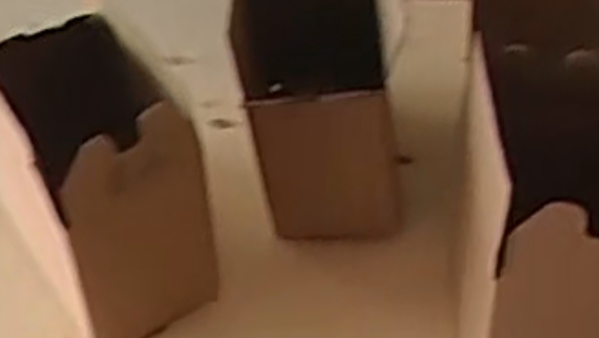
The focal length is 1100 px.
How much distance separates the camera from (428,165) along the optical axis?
0.945 meters

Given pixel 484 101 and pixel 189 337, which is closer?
pixel 484 101

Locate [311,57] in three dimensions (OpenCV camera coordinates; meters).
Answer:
(0.010, -0.094, 0.935)

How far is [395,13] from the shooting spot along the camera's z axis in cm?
95.9

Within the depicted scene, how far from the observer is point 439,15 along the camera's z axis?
3.288ft

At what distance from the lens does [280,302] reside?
0.785 meters

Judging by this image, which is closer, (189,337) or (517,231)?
(517,231)

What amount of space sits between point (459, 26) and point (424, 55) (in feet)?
0.163

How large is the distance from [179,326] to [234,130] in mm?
270

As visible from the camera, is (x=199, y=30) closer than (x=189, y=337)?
No

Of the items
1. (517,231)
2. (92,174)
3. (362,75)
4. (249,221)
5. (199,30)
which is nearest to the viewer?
(517,231)

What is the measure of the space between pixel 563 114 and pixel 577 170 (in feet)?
0.145

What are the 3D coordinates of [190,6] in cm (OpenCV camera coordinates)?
(-12.1, -18.0, 122.8)

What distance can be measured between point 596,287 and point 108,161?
296mm

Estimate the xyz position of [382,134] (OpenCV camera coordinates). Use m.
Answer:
(0.067, -0.028, 0.887)

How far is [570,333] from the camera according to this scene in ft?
2.078

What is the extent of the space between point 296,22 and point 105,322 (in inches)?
11.70

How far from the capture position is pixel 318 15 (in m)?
0.903

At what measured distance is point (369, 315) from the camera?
78.7cm

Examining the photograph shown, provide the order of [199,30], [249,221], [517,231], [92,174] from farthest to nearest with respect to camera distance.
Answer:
[199,30] > [249,221] > [92,174] > [517,231]

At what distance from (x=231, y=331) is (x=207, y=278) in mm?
41

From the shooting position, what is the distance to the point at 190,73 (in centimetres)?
101.7

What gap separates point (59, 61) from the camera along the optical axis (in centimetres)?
79.1
